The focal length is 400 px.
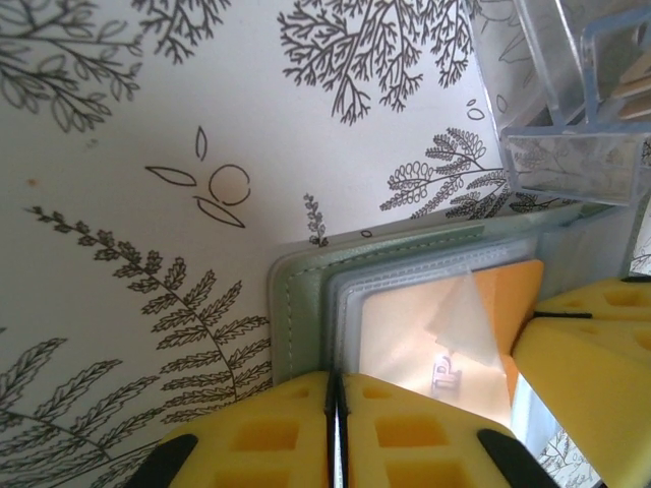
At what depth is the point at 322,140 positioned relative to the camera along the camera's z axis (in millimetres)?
75

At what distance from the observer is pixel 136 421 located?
0.245 feet

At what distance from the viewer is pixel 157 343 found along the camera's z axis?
0.071m

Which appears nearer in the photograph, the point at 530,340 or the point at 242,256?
the point at 242,256

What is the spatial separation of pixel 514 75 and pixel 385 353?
75 millimetres

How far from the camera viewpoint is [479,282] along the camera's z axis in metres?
0.103

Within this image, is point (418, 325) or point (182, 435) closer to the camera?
point (182, 435)

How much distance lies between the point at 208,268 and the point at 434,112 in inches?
2.30

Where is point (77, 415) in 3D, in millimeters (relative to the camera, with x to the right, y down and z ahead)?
(-44, 30, 68)

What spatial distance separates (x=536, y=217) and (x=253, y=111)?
9.0cm

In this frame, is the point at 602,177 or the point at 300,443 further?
the point at 602,177

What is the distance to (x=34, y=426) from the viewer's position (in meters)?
0.065

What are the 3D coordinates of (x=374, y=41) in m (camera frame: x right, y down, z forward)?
(0.009, -0.038, 0.073)

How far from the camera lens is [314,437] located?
0.062 metres

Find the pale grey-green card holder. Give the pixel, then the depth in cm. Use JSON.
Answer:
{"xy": [296, 317], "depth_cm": 8.4}

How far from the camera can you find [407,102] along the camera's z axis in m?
0.082

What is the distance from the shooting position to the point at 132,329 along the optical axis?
68 millimetres

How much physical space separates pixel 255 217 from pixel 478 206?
6.4 cm

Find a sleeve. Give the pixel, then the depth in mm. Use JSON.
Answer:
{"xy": [347, 315], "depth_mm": 85}
